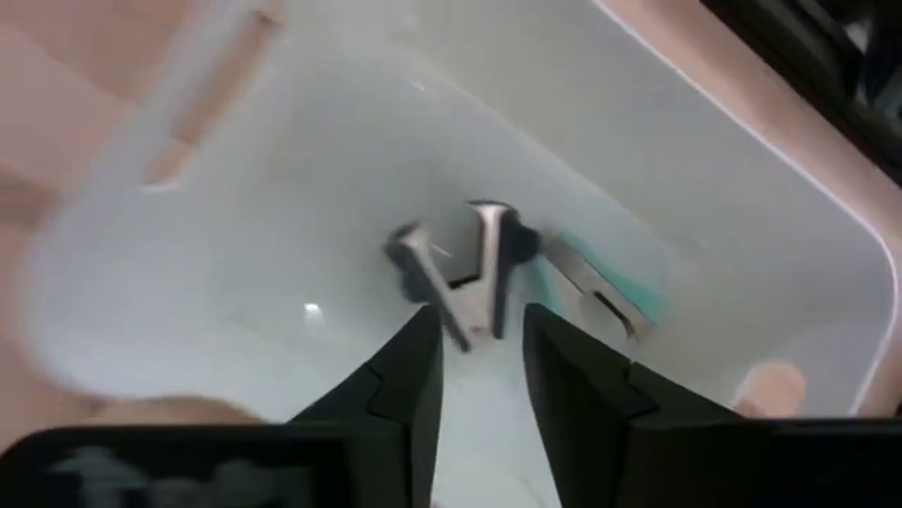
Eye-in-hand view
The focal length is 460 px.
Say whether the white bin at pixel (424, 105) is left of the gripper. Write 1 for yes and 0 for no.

1

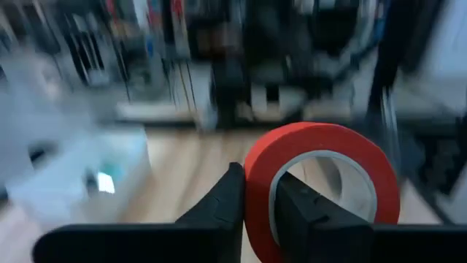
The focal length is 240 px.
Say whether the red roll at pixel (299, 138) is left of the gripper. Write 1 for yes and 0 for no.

0

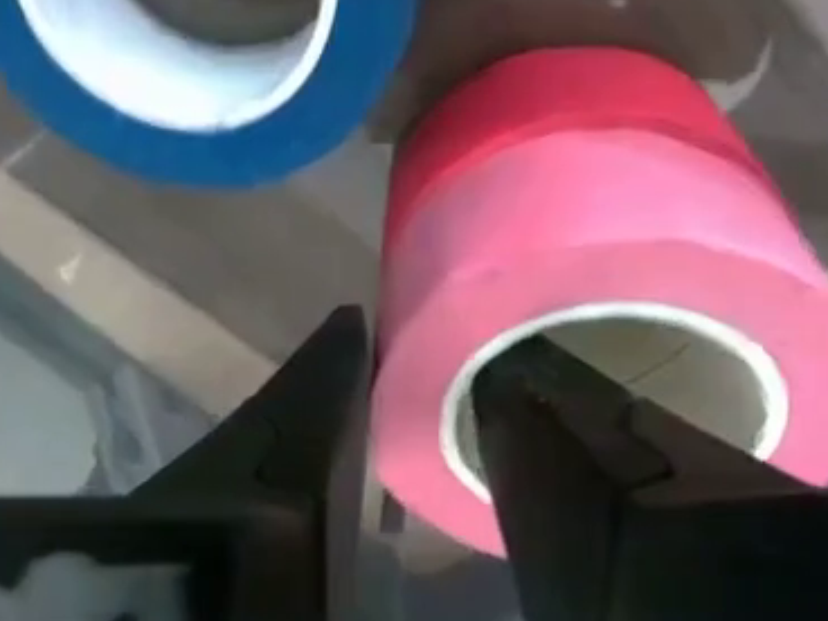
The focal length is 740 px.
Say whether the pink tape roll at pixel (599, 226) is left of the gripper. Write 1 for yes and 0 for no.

0

